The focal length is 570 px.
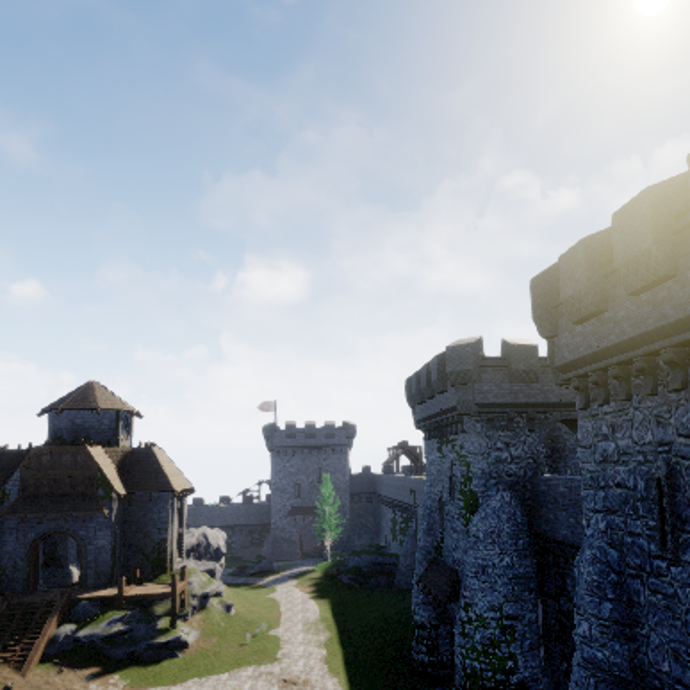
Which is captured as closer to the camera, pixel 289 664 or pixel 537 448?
pixel 537 448

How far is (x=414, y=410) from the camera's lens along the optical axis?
35.2 metres

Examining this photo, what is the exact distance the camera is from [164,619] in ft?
116

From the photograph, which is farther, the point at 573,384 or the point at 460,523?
the point at 460,523

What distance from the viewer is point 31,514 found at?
37215 millimetres

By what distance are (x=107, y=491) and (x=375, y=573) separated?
87.6 ft

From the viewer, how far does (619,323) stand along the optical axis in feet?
40.9

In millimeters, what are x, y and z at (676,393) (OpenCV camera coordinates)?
(6915, 1019, 11017)

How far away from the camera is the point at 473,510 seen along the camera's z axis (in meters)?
24.7

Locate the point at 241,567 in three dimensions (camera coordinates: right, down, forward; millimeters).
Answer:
(-10609, 23829, 60199)

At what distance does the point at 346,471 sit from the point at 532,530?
168ft

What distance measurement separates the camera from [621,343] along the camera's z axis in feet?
40.4

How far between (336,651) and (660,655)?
26.8 meters

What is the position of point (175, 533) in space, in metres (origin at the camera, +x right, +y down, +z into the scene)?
(-12.03, 13.97, 42.28)

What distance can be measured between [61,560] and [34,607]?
10757 millimetres

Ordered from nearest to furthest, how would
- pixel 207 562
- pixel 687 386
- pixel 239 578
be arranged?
pixel 687 386 → pixel 207 562 → pixel 239 578

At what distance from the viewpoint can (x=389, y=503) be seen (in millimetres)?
66866

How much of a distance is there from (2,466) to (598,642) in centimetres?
4148

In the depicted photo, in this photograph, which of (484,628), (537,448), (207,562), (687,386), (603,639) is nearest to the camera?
(687,386)

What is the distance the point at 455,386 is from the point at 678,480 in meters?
14.9

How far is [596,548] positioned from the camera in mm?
13522

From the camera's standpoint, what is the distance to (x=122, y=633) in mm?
32832

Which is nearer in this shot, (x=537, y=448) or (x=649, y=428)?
(x=649, y=428)
